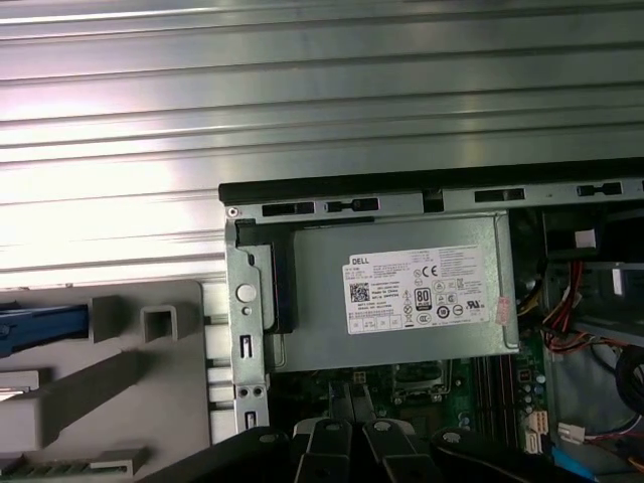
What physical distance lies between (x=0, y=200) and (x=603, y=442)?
60.4 cm

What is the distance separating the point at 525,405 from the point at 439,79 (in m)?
0.311

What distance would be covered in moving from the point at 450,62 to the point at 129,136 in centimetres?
31.6

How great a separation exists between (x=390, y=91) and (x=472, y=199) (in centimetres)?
21.3

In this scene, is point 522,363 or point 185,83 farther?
point 185,83

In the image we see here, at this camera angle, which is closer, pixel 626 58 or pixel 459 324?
pixel 459 324

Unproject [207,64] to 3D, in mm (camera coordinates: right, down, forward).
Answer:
(-110, -174, 379)

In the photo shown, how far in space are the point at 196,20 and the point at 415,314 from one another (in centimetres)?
34.9

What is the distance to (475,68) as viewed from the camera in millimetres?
384

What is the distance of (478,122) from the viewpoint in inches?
15.03

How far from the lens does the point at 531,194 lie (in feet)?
0.690

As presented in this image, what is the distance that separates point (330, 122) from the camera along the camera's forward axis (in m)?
0.379

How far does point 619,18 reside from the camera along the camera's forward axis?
38.9cm

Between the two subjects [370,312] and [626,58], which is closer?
[370,312]

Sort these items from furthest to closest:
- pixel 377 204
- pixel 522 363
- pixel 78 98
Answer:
pixel 78 98 → pixel 522 363 → pixel 377 204

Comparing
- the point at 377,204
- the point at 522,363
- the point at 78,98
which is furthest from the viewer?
the point at 78,98

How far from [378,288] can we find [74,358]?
303 mm

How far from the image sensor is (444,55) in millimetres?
383

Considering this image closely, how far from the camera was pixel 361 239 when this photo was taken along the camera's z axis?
21.6cm

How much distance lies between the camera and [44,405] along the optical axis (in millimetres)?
228

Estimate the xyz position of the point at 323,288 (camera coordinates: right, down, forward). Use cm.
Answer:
(0.1, 2.3, 21.5)

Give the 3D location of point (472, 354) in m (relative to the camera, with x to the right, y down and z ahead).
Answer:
(0.082, 0.059, 0.216)

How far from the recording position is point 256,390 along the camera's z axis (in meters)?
0.198
